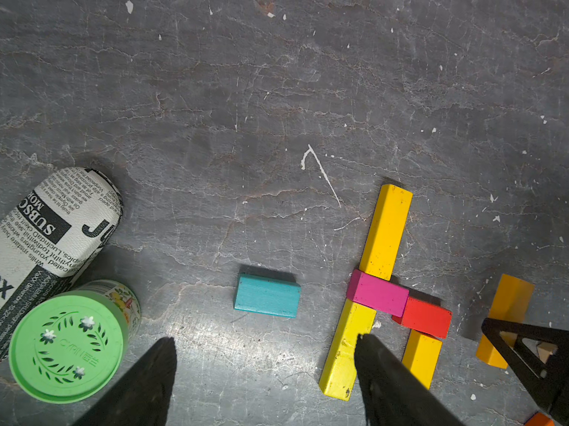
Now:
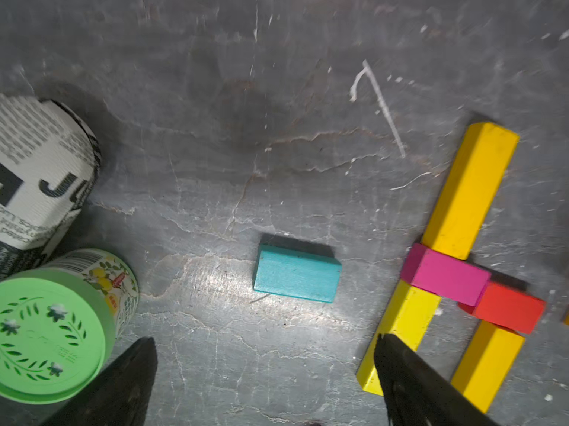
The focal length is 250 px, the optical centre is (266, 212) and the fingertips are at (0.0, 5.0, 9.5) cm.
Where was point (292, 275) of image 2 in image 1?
[264, 296]
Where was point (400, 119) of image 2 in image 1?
[336, 181]
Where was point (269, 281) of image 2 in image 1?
[246, 301]
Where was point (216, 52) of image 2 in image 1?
[209, 137]
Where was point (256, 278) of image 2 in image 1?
[236, 299]
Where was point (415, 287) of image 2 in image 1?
[356, 302]
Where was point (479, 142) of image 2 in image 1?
[387, 197]
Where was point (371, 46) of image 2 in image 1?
[312, 135]
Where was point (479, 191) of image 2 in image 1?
[392, 231]
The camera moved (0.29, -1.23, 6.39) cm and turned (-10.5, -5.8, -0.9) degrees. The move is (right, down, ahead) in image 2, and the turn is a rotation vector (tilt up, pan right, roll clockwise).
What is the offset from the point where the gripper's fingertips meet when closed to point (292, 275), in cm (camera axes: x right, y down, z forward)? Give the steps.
Match in image 1: (264, 296)
Lens distortion: small, but non-square pixels can throw off triangulation
Estimated depth ≈ 17.6 cm
Right of the camera ≈ 1.9 cm
Down from the camera ≈ 4.2 cm
Offset = (right, down, depth) - fingertips = (1.9, 4.2, 17.6) - (0.0, 5.0, 9.5) = (1.9, -0.8, 8.1) cm
Is that point where the fingertips would close? no
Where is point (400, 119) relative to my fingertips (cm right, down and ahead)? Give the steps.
Match in image 1: (336, 181)
Lens distortion: small
Without the rotation = (336, 181) rotated by (10.5, 5.8, 0.9) degrees = (369, 132)
Parallax in x = 369 - 400 = -31 px
Pixels from centre = 369 - 266 = 103 px
Depth = (focal length × move right - pixels from centre × move ahead) / parallax = (250 × 0.29 - 103 × 6.39) / (-31) = (72.5 - 658.17) / (-31) = -585.67 / (-31) = 18.9 cm
Right of the camera ≈ 10.2 cm
Down from the camera ≈ -6.7 cm
Offset = (right, down, depth) - fingertips = (10.2, -6.7, 18.9) - (0.0, 5.0, 9.5) = (10.2, -11.7, 9.4) cm
Is that point where the fingertips would close? no
